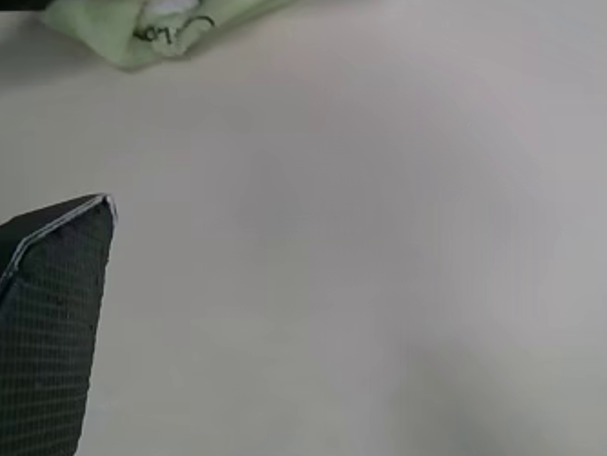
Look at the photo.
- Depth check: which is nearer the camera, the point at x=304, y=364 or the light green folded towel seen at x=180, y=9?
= point at x=304, y=364
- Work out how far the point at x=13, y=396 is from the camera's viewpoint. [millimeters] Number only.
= 68
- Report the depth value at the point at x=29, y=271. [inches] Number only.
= 2.9
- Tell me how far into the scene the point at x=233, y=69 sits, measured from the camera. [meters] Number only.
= 0.396
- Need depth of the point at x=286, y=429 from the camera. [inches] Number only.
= 8.8
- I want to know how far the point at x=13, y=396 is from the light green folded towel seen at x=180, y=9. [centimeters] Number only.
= 35.6
